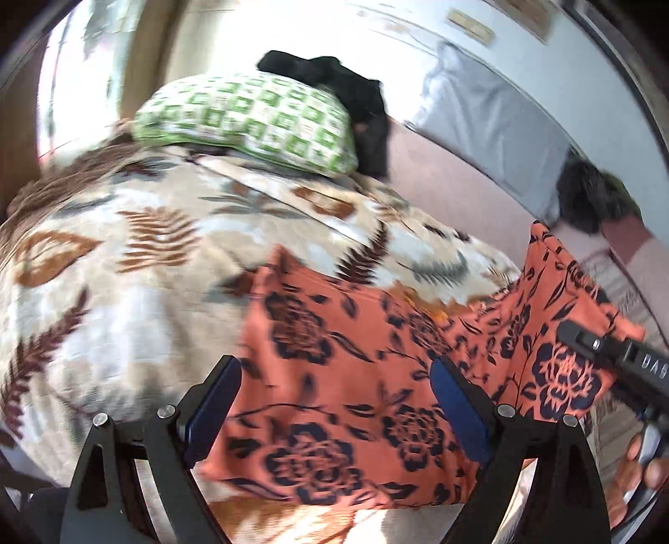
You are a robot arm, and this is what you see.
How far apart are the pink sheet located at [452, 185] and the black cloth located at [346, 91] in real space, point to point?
365mm.

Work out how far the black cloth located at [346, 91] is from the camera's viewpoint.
502mm.

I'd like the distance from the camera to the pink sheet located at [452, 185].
588mm.

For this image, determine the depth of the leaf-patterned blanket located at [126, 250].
231mm.

